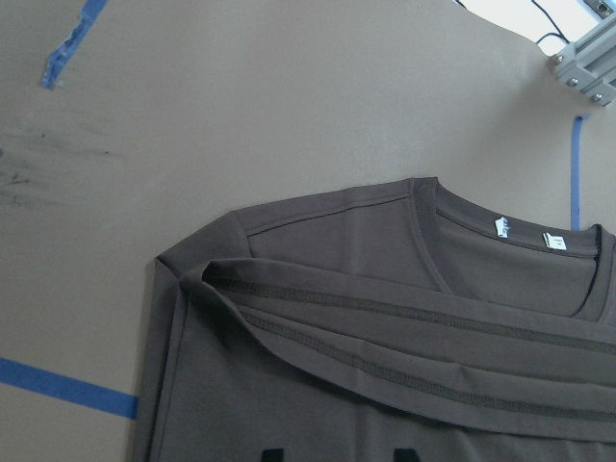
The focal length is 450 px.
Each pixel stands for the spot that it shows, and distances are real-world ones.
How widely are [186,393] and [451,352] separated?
0.170 meters

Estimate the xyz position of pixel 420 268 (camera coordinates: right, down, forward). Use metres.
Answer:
(0.076, 0.024, 0.307)

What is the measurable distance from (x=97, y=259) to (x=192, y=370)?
0.076 m

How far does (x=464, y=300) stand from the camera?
0.312 m

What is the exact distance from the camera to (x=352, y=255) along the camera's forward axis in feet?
0.952

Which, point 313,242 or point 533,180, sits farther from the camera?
point 533,180

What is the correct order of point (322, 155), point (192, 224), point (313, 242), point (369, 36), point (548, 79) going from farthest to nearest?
point (548, 79) > point (369, 36) > point (322, 155) > point (313, 242) > point (192, 224)

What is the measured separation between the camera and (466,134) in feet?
1.205

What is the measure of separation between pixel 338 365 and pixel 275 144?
0.478 feet

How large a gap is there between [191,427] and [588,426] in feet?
0.910

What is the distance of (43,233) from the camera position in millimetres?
228

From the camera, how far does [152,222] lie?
25.1 cm

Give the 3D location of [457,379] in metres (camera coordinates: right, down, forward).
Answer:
(0.097, 0.095, 0.290)

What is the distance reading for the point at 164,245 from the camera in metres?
0.249

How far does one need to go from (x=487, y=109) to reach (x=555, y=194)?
9.4cm

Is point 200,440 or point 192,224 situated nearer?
point 200,440

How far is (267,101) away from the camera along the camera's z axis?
0.305 m

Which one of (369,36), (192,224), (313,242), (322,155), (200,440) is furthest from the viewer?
(369,36)

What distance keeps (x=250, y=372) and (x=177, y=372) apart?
0.039m

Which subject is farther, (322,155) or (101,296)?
(322,155)

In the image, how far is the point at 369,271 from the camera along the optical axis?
291mm

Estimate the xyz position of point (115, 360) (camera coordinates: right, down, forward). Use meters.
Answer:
(-0.096, 0.063, 0.222)

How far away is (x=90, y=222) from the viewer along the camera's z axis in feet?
0.783
